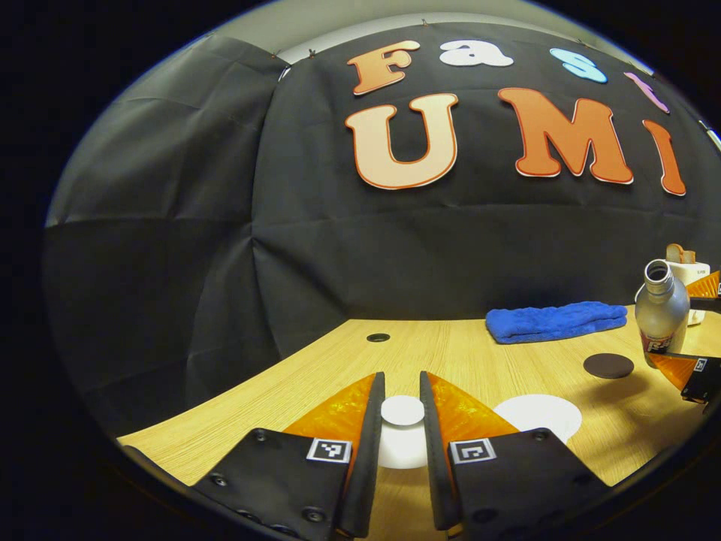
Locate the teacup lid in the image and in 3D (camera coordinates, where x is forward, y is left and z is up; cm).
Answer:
(402,411), at (9.6, -1.8, -7.7)

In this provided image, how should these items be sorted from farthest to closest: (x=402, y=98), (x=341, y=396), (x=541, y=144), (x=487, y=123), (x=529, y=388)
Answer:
(x=402, y=98) → (x=487, y=123) → (x=541, y=144) → (x=529, y=388) → (x=341, y=396)

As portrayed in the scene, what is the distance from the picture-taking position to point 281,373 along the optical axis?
403 millimetres

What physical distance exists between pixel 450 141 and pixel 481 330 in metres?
0.58

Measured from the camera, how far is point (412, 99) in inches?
20.92

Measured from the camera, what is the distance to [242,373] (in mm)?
596

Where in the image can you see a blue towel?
(554, 321)

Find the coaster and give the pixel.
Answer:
(607, 366)

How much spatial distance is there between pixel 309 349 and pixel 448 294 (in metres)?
0.41

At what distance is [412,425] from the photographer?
8.7cm

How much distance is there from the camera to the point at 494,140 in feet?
1.52

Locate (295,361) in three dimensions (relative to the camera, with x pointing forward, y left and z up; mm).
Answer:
(469, 145, -216)

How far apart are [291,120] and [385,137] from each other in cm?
38.6

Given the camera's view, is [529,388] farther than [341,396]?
Yes

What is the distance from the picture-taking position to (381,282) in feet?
2.32

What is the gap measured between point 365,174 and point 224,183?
0.42 m

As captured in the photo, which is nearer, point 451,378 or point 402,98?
point 451,378

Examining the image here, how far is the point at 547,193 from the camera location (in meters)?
0.44

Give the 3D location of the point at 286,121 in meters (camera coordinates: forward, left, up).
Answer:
(0.687, 0.294, 0.606)

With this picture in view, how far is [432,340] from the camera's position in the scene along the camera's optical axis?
1.763 feet
